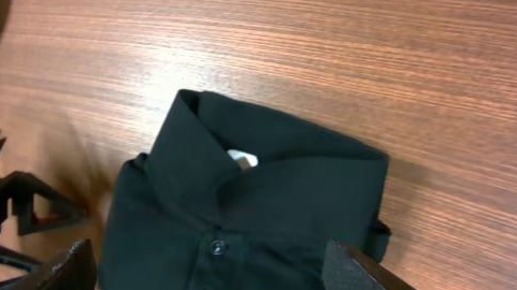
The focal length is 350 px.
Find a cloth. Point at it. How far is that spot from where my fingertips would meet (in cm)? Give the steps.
Where the fingertips would meet: at (217, 257), depth ≈ 9.5 cm
Cloth: at (223, 228), depth ≈ 26.1 cm
Forward = object depth - fingertip depth = 26.1 - 9.5 = 16.6 cm
Right of the fingertips ≈ 0.4 cm
Down from the fingertips ≈ 3.9 cm
Total distance = sqrt(forward^2 + right^2 + down^2) = sqrt(16.6^2 + 0.4^2 + 3.9^2) = 17.1 cm
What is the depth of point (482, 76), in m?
0.23
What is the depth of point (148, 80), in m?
0.35
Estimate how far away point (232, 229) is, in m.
0.26
